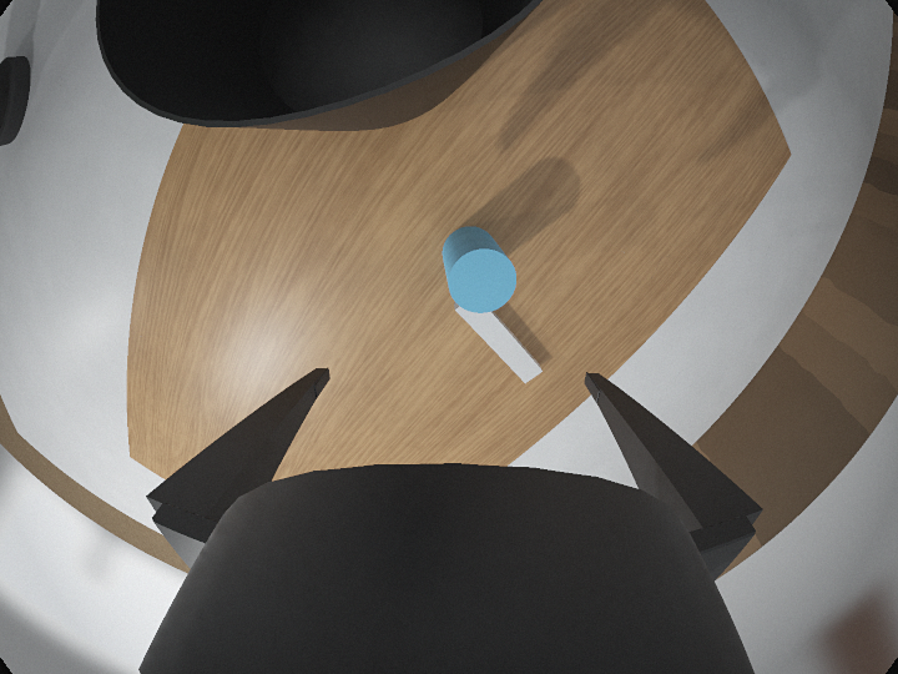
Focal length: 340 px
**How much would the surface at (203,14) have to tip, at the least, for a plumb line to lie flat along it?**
2°

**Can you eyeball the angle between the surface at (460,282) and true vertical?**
90°

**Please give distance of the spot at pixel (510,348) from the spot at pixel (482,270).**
8.5 cm

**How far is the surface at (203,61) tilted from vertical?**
2°

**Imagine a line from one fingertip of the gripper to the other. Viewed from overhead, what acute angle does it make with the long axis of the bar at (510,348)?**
50°

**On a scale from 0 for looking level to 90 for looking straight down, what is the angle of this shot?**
59°

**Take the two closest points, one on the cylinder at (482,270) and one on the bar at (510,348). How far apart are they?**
0.7 cm

